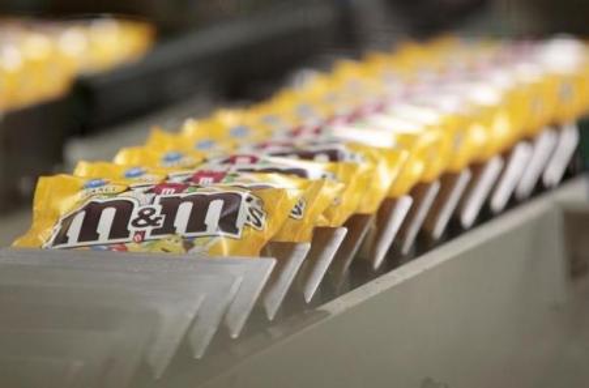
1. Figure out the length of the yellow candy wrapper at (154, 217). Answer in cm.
12.0 cm
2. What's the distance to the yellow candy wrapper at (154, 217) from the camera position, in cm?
88.9 cm
